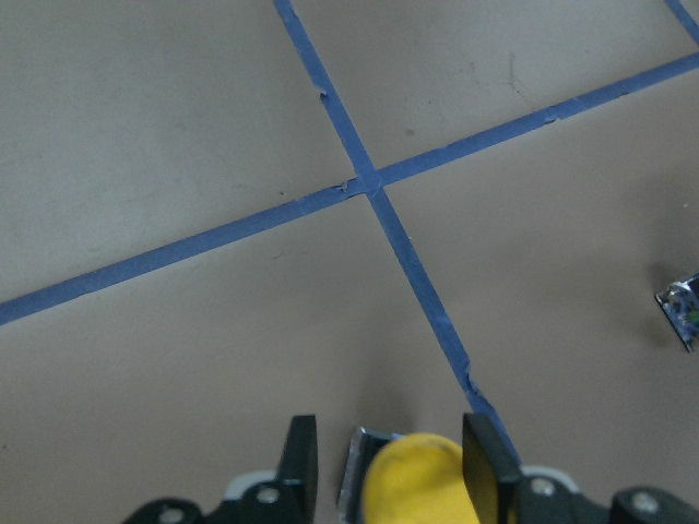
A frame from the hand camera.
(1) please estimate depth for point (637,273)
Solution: Point (637,273) sits about 263 millimeters away.
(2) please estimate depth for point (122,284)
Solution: Point (122,284) sits about 242 millimeters away.
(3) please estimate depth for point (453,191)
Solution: Point (453,191) sits about 271 millimeters away.
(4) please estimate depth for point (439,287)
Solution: Point (439,287) sits about 253 millimeters away.
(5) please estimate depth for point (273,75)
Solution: Point (273,75) sits about 286 millimeters away.
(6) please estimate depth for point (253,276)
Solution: Point (253,276) sits about 248 millimeters away.
